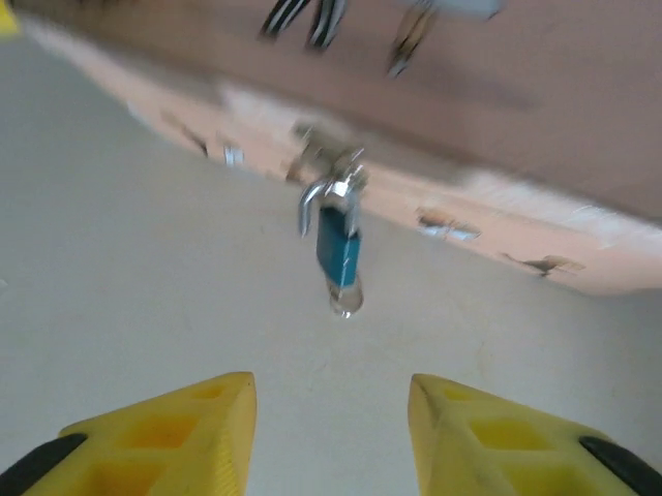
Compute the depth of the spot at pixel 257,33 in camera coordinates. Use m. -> 0.117
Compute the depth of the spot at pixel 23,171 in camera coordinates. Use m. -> 0.219
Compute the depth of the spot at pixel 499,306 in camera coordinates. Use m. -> 0.175
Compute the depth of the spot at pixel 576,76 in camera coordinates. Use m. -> 0.104
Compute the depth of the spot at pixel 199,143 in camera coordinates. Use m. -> 0.195
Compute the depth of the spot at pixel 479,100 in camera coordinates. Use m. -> 0.106
